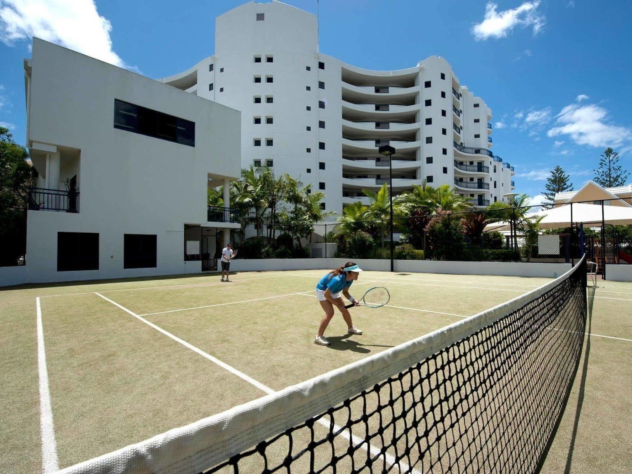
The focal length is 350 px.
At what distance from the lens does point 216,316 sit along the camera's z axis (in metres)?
9.37

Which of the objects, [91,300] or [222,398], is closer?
[222,398]

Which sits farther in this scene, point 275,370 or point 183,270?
point 183,270

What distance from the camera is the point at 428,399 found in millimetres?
4359

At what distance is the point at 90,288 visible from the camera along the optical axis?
1547 centimetres

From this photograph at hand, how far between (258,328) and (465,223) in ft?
62.1

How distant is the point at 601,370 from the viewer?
5.06 meters

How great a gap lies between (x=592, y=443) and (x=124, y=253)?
21752 mm

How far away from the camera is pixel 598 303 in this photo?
1055 cm

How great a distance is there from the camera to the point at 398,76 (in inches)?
2129

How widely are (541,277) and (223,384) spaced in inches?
745

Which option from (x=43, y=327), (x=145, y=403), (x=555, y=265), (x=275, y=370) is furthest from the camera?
(x=555, y=265)

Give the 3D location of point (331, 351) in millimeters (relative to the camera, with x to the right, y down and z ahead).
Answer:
(282, 1990, 6143)

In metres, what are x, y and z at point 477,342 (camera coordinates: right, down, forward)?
(2.92, 1.90, 6.28)

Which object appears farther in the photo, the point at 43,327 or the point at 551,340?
the point at 43,327

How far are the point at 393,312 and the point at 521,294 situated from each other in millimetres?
5842

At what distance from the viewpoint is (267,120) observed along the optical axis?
4550cm

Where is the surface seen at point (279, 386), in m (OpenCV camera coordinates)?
(-0.47, 1.97, 4.64)

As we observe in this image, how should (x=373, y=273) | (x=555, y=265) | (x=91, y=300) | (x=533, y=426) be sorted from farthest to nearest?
(x=373, y=273)
(x=555, y=265)
(x=91, y=300)
(x=533, y=426)

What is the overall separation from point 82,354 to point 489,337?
646 centimetres

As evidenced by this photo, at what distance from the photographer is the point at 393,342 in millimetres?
6577

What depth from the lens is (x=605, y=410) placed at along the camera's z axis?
154 inches

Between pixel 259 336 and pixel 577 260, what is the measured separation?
786 inches
